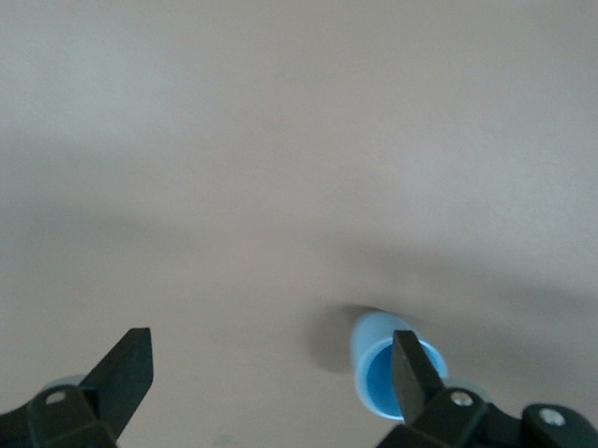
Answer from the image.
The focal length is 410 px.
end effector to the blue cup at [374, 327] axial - 25 centimetres.
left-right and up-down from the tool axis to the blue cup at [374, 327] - 9 centimetres right, then 9 centimetres down.
